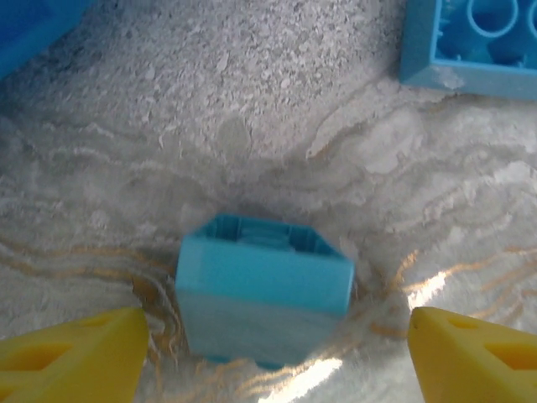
Taken left-right from the claw, the blue bin at x=32, y=24 is located 0.056 meters left.
The forward offset of the blue bin at x=32, y=24 from the gripper's fingertips along the gripper's pointing direction is 0.014 meters.
The gripper is lined up with the short blue brick at x=263, y=287 once it moves 0.003 meters left and 0.033 meters up.
